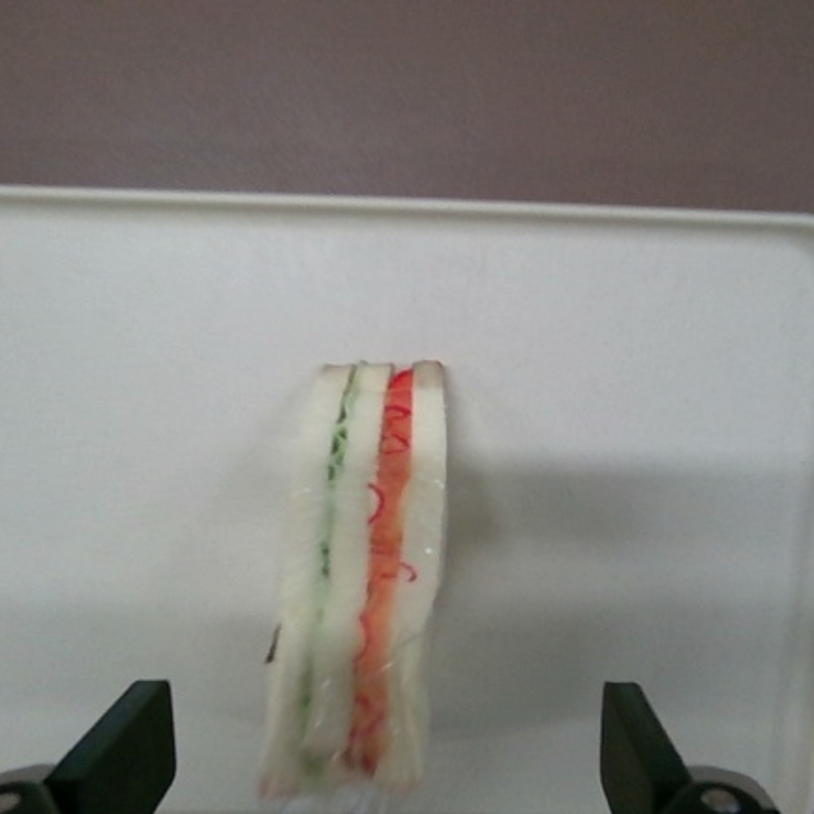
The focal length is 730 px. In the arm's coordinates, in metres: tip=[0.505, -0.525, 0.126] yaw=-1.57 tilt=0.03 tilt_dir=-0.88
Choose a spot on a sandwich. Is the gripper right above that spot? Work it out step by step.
Sandwich: pixel (364, 584)
Where the gripper would land: (400, 619)
Offset right in the image: about -0.010 m
Offset up in the image: about 0.009 m
Image right, in the arm's axes = (cos(yaw), sin(yaw)) = (cos(-1.57), sin(-1.57)) = (0.001, -1.000)
Image up, in the arm's axes = (-sin(yaw), cos(yaw)) = (1.000, 0.001)
Move = offset right * image right + offset up * image up = -0.010 * (0.001, -1.000) + 0.009 * (1.000, 0.001) = (0.009, 0.010) m
Target = tip + move = (0.505, -0.525) + (0.009, 0.010) = (0.514, -0.515) m
Length of the move = sqrt(0.009^2 + 0.010^2) = 0.013 m
Lined up (within 0.02 m)? 0.013 < 0.02, so yes
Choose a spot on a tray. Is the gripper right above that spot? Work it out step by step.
Tray: pixel (68, 469)
Where the gripper would land: (400, 619)
Offset right in the image: about -0.128 m
Offset up in the image: about 0.033 m
Image right, in the arm's axes = (cos(yaw), sin(yaw)) = (cos(-1.57), sin(-1.57)) = (0.001, -1.000)
Image up, in the arm's axes = (-sin(yaw), cos(yaw)) = (1.000, 0.001)
Move = offset right * image right + offset up * image up = -0.128 * (0.001, -1.000) + 0.033 * (1.000, 0.001) = (0.033, 0.128) m
Target = tip + move = (0.505, -0.525) + (0.033, 0.128) = (0.538, -0.397) m
Length of the move = sqrt(0.033^2 + 0.128^2) = 0.132 m
Lined up (within 0.02 m)? 0.132 >= 0.02, so no
